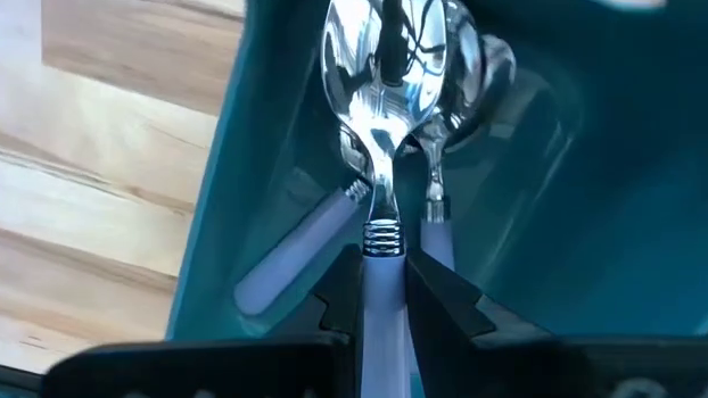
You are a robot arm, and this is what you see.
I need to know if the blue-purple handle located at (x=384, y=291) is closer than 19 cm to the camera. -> Yes
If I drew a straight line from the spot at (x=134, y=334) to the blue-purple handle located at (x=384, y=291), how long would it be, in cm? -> 17.6 cm
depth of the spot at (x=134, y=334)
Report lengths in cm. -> 20.2 cm
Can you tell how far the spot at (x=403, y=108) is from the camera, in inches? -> 4.0 in
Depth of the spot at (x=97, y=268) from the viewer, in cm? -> 18.9 cm
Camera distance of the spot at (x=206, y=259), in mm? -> 140 mm
